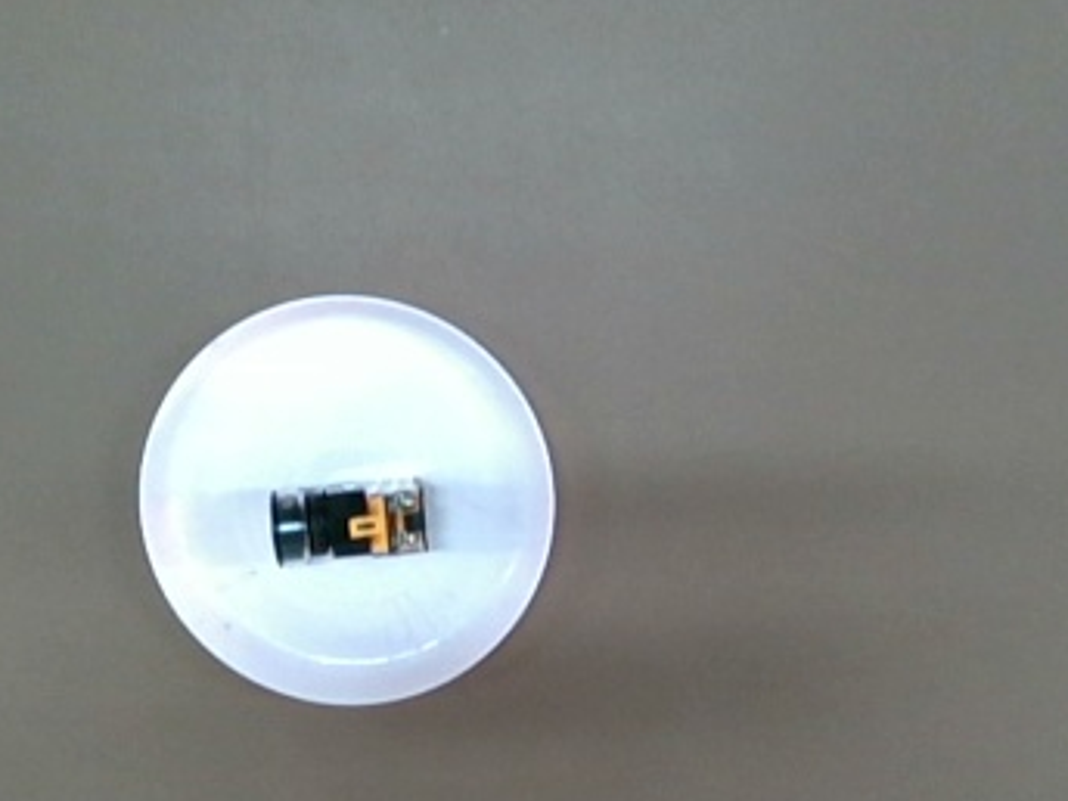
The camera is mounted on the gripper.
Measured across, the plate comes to 18.6 cm.
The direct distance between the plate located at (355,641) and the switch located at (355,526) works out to 6.9 cm.
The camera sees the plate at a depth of 56.0 cm.
